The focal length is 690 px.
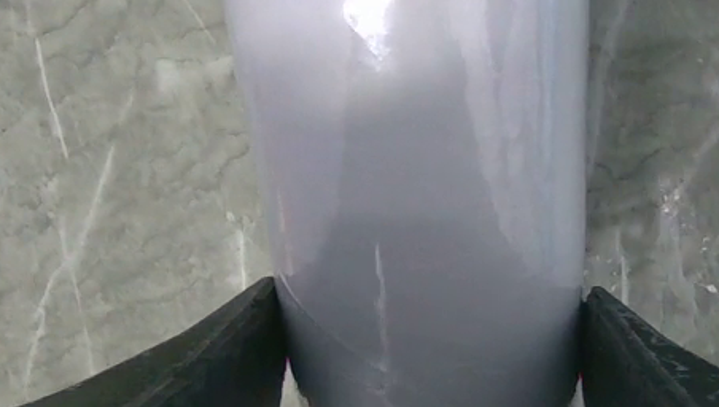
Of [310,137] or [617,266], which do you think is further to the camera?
[617,266]

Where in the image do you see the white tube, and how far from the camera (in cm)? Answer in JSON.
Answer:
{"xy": [406, 113], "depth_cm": 9.4}

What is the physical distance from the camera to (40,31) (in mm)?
188

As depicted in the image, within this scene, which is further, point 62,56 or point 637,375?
point 62,56

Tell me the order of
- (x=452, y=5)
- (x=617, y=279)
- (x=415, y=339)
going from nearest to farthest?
1. (x=452, y=5)
2. (x=415, y=339)
3. (x=617, y=279)

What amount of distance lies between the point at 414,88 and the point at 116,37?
0.115 m

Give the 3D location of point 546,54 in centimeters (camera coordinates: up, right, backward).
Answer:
(2.1, 2.7, -9.6)

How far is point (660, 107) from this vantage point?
5.93 inches

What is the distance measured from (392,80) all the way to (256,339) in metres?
0.055

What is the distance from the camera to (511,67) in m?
0.094

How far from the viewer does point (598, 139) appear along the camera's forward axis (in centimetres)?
15.8

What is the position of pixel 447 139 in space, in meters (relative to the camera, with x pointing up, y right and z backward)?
(0.009, 0.013, -0.095)

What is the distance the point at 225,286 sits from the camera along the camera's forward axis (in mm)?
196

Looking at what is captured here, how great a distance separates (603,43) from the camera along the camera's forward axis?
14.9cm

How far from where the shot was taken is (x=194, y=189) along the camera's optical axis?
0.634ft

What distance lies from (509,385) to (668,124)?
77 mm

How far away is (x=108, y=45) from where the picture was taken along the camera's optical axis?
0.184 metres

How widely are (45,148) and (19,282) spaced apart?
4.7cm
